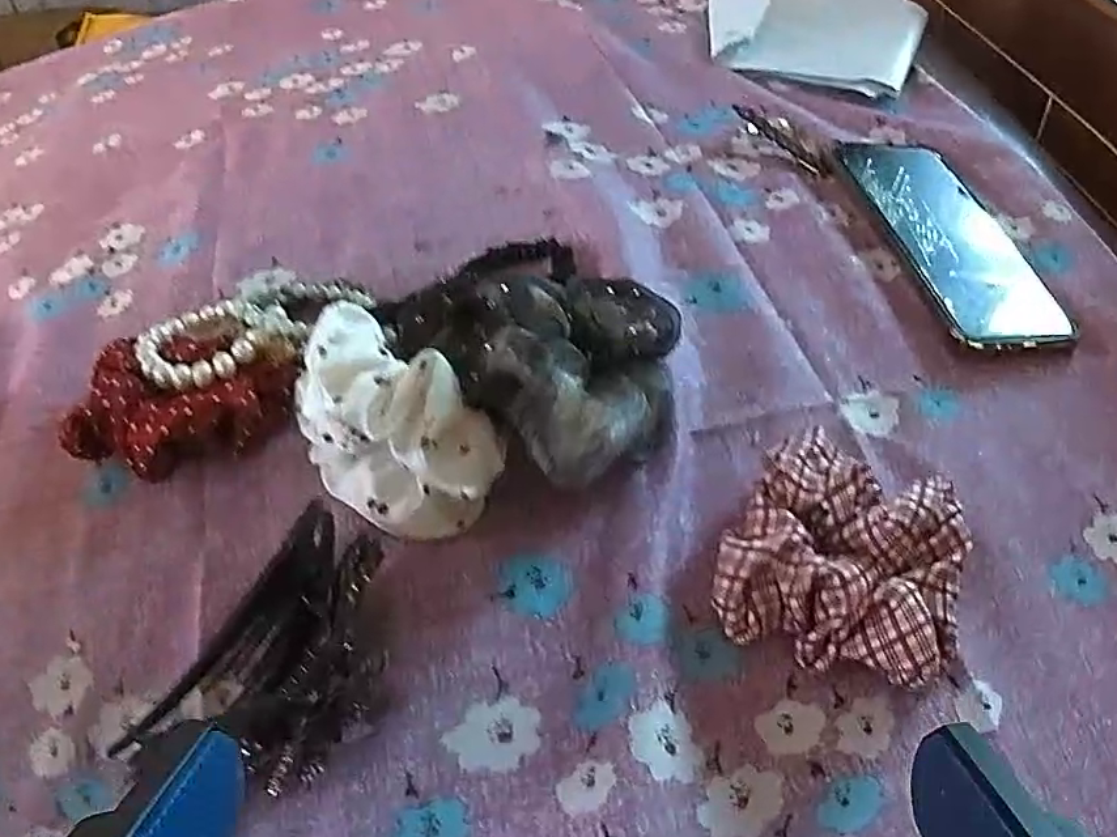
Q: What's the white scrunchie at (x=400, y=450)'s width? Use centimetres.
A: 6.7 centimetres
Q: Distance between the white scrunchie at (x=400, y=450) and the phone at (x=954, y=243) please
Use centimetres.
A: 28.7 centimetres
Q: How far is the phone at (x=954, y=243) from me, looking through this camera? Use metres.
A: 0.351 metres
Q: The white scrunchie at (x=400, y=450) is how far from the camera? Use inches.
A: 9.1 inches
